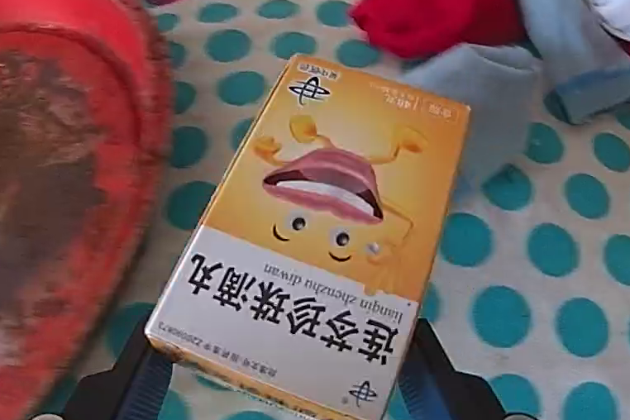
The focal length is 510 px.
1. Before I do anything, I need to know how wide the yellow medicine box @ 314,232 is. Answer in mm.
About 51 mm.
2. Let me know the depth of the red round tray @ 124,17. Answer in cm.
23.0 cm, roughly.
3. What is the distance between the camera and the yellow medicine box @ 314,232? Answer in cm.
The depth is 11.0 cm.
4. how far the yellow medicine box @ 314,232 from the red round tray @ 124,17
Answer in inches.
About 6.8 in apart.
